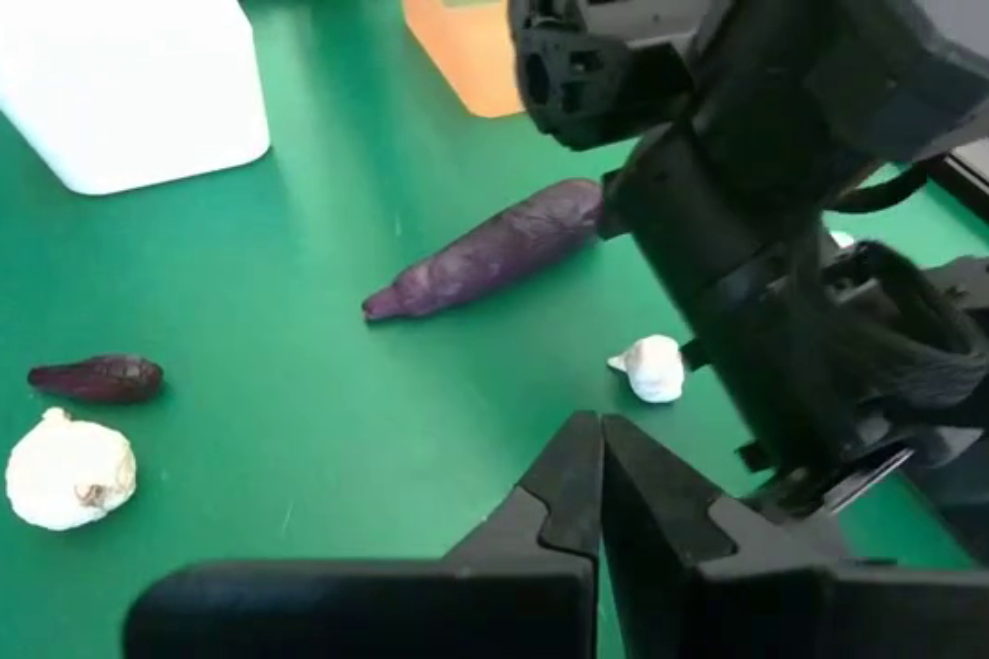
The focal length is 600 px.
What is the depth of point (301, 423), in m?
0.293
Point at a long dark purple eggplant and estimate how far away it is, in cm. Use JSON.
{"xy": [112, 378], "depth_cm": 27.6}
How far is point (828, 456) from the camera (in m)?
0.171
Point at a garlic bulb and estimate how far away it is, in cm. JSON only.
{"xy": [72, 460], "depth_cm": 23.6}
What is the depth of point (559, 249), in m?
0.353
